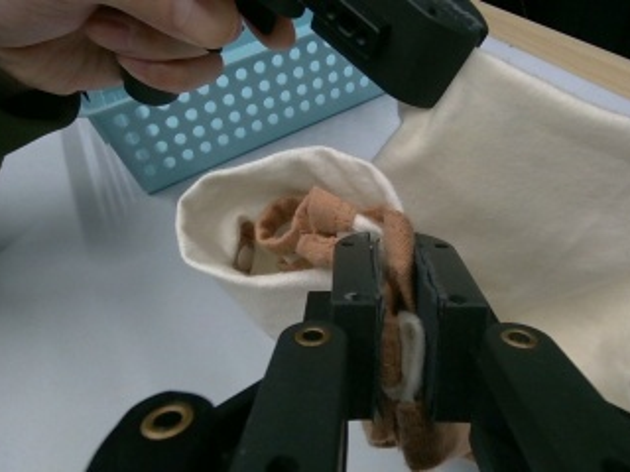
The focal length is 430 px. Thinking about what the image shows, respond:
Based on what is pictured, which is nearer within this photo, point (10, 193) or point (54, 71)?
point (54, 71)

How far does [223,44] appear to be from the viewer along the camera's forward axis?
0.409ft

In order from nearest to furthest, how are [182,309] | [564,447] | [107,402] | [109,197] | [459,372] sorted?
[564,447], [459,372], [107,402], [182,309], [109,197]

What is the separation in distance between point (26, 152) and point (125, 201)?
0.504ft

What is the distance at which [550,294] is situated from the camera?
11.5 centimetres

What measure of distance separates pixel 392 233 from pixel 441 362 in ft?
0.117

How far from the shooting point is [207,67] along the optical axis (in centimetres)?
17.5

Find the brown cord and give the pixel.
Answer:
[325, 223]

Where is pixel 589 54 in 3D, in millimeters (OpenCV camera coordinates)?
(295, -196, 435)

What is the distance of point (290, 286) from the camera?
0.398 feet

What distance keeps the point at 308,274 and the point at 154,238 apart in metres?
0.235

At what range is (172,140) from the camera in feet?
1.093

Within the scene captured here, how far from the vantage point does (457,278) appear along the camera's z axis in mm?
79

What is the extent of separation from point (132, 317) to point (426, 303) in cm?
24.6

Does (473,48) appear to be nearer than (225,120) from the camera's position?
Yes

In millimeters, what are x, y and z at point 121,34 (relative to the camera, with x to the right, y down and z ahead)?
(-67, -70, 153)

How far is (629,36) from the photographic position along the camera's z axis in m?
1.172

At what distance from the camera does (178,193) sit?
1.160 ft
